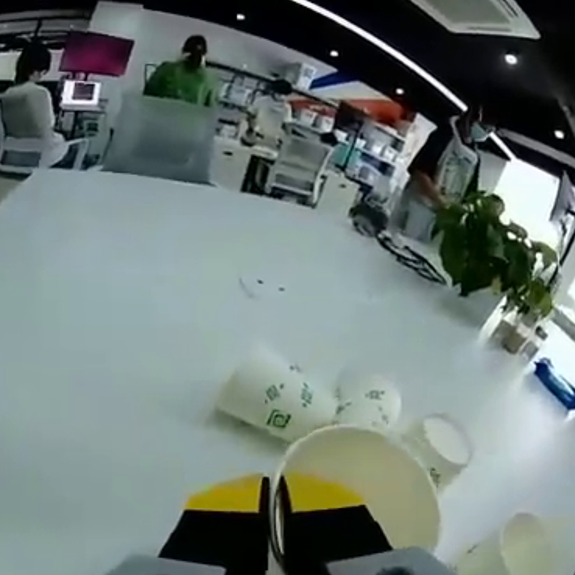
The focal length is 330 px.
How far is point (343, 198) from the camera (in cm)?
307.2
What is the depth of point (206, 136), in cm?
126.5
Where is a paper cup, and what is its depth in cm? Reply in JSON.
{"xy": [267, 391], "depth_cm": 24.4}
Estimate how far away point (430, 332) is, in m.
0.583
